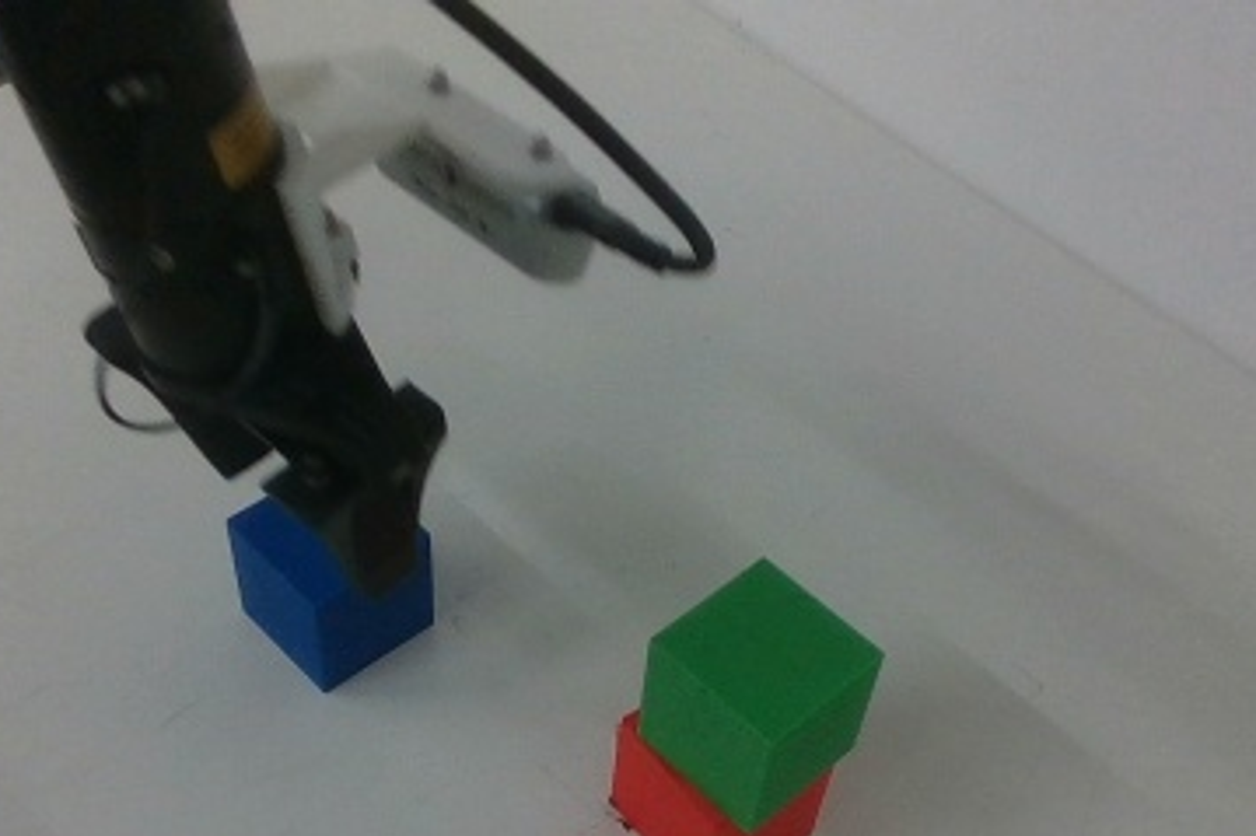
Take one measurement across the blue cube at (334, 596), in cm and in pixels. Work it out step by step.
True span: about 6.6 cm
Opposite edges: (243, 596), (432, 596)
Span in the image = 432 - 243 = 189 px
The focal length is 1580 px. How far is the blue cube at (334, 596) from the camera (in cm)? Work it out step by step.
Distance from the camera = focal length * true span / span in the image = 1580 * 6.6 / 189 = 55.2 cm
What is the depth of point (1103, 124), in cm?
69.8
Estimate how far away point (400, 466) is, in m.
0.466
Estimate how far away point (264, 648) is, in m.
0.572
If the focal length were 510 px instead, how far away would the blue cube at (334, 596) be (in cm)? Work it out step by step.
Distance from the camera = focal length * true span / span in the image = 510 * 6.6 / 189 = 17.8 cm
